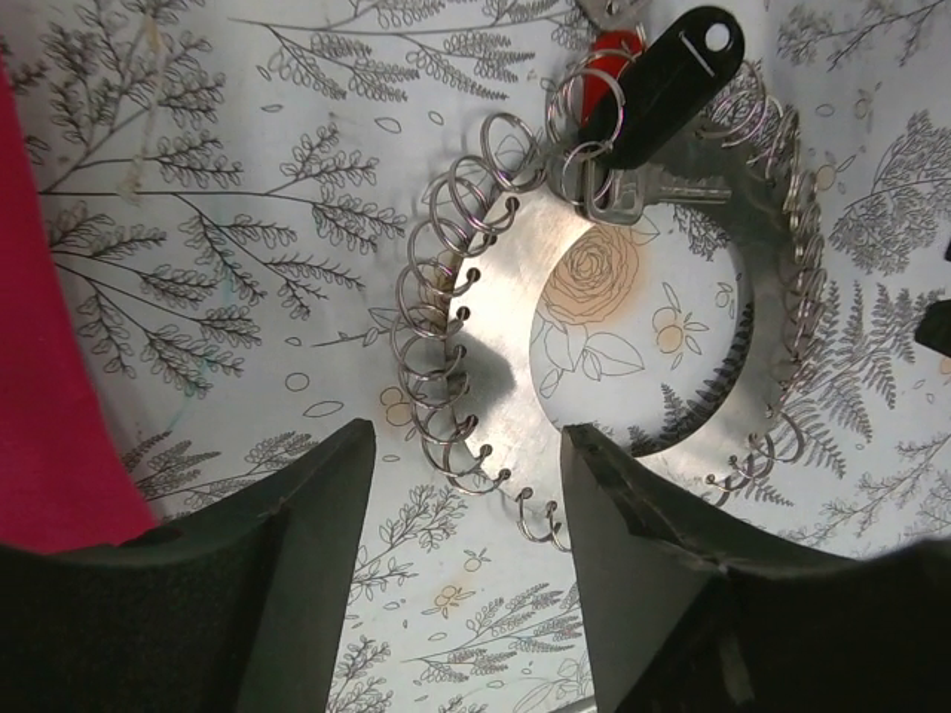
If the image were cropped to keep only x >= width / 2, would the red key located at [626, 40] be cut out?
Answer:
no
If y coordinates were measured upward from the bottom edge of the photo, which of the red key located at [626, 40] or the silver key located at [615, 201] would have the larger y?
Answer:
the red key
